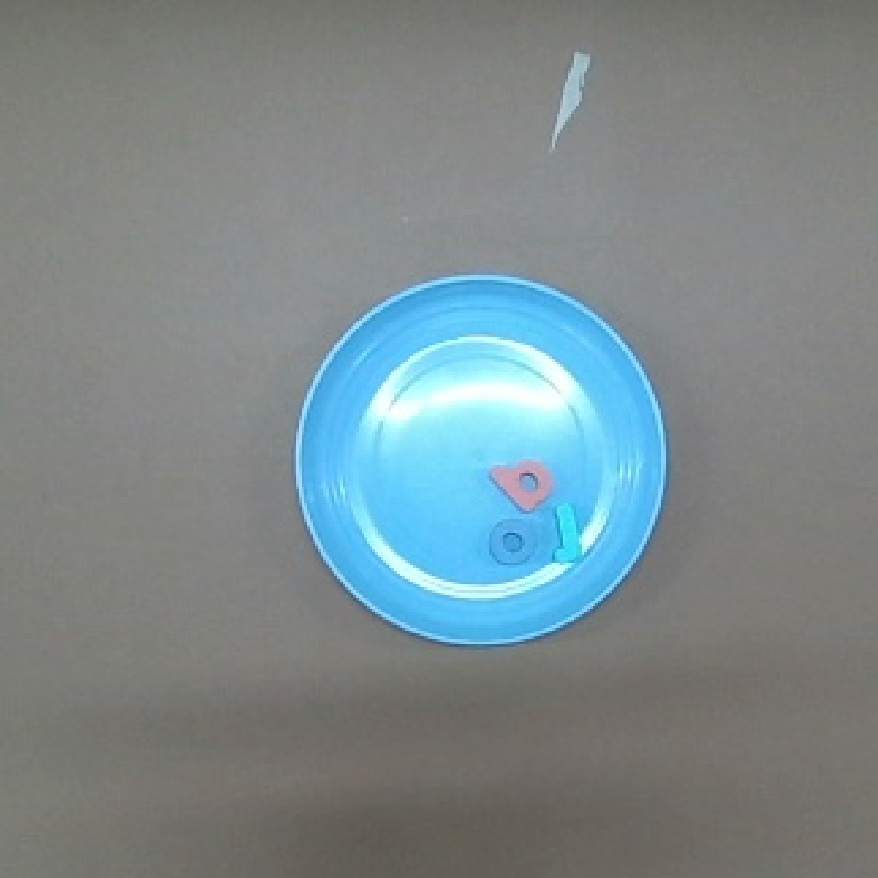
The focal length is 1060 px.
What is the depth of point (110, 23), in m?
0.564
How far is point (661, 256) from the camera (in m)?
0.579
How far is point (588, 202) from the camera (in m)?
0.576
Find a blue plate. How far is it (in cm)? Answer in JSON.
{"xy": [482, 436], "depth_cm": 58.1}
